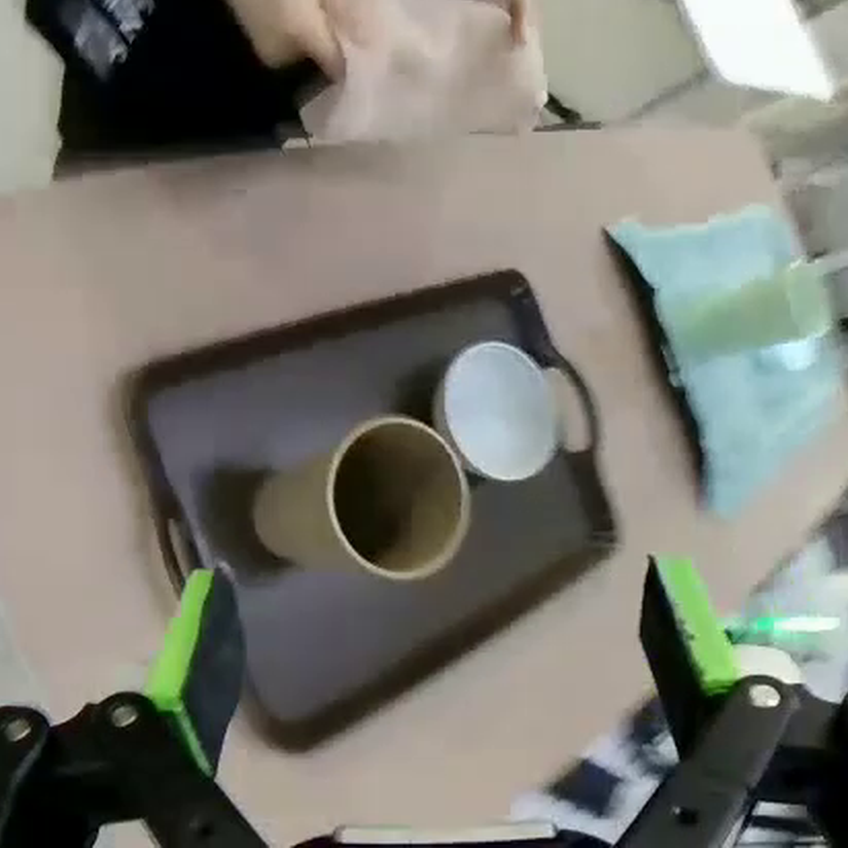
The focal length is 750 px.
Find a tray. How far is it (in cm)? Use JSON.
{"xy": [233, 410], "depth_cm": 51.2}
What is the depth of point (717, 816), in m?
0.07
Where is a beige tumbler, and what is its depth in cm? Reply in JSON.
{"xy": [379, 507], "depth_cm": 48.0}
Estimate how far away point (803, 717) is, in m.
0.10
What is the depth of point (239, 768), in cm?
44.8
